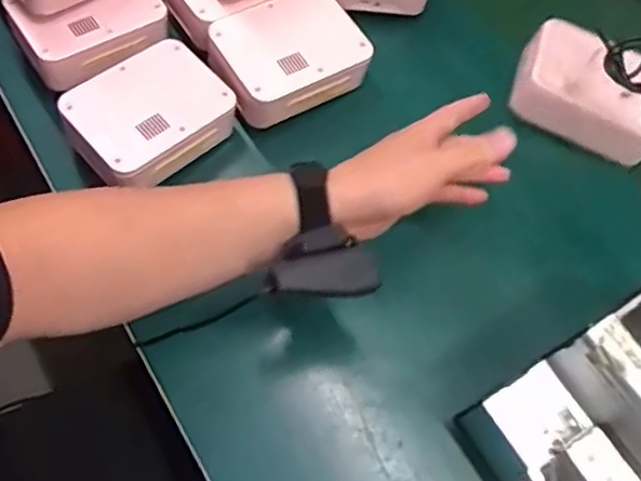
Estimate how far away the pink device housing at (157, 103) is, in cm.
59.2
